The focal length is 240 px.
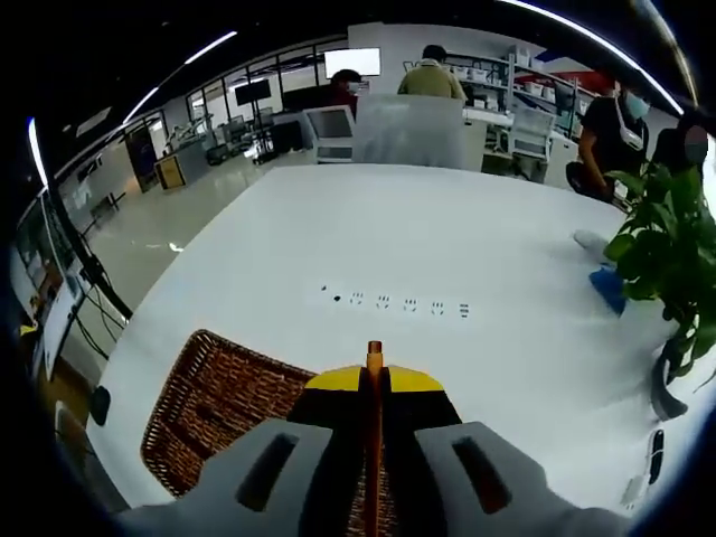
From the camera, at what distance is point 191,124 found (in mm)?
3454

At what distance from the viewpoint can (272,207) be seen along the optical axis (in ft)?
2.070

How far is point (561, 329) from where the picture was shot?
0.288 meters

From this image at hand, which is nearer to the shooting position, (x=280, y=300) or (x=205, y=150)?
(x=280, y=300)

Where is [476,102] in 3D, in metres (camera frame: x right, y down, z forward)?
(2.162, -3.277, 3.723)

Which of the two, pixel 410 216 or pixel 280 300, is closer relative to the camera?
pixel 280 300

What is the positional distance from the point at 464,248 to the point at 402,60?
17.952 feet

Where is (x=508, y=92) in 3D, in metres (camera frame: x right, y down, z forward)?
(2.713, -3.339, 3.184)

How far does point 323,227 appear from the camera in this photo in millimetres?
531

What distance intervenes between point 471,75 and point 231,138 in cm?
546.5

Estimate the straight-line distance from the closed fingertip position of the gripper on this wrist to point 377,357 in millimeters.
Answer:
14

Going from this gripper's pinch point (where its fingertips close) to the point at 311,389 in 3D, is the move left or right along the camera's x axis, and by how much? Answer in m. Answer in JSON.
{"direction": "left", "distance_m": 0.037}

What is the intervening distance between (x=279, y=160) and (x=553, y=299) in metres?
4.382

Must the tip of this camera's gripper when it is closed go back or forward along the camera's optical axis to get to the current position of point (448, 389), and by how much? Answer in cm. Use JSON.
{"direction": "forward", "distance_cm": 12.7}

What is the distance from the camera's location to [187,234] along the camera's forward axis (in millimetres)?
2208

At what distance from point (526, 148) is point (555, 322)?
2.377m

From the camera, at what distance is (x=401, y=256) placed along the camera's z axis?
1.457 ft

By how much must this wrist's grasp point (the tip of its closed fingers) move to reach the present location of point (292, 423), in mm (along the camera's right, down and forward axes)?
(-38, -1, -66)

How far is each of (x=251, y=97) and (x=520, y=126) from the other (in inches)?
160.61

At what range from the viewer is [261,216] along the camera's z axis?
1.968 feet

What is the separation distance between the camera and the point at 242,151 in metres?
4.612

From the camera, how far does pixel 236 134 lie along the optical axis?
14.268ft

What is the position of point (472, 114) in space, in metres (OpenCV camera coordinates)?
(1.200, -1.733, 2.223)

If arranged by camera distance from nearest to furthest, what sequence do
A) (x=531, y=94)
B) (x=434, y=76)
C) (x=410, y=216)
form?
(x=410, y=216) < (x=434, y=76) < (x=531, y=94)

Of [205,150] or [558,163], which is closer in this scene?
[558,163]

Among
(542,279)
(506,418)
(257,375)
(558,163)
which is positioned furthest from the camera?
(558,163)

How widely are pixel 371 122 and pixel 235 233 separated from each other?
0.712 metres
